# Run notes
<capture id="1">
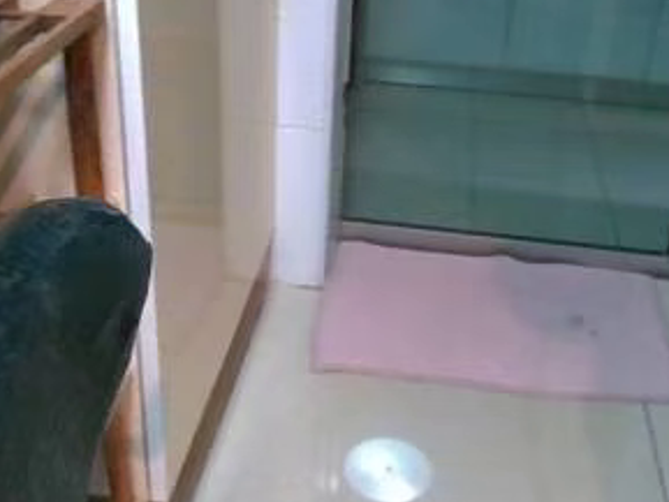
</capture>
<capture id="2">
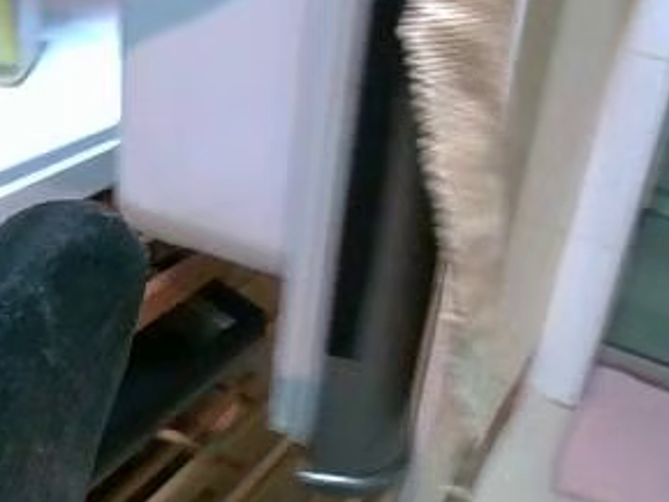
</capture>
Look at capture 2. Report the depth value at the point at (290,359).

Approximately 1.0 feet

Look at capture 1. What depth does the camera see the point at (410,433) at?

Approximately 3.8 feet

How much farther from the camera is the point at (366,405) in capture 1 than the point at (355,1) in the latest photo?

3.2 feet

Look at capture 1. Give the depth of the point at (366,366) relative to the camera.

Approximately 4.2 feet

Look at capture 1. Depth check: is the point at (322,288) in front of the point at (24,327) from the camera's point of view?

No

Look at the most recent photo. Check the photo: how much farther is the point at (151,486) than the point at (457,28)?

Approximately 1.2 feet

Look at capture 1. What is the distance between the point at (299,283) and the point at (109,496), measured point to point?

Approximately 1.7 feet

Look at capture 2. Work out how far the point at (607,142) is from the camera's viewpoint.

Approximately 3.8 feet

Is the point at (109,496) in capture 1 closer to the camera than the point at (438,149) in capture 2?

No

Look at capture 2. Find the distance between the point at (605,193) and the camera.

Approximately 3.9 feet

